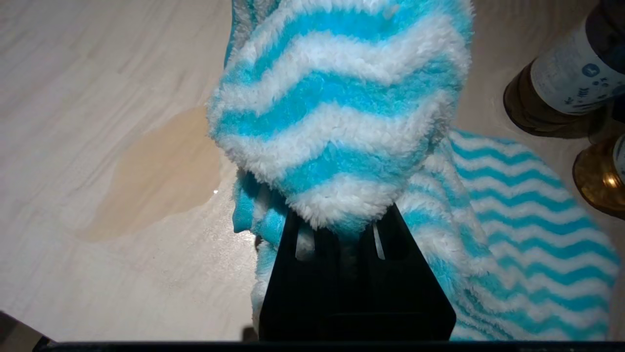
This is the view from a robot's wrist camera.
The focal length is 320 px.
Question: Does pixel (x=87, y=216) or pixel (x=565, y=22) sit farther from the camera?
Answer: pixel (x=565, y=22)

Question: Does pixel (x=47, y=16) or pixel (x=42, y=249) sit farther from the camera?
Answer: pixel (x=47, y=16)

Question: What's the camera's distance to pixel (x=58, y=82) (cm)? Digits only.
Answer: 26.6

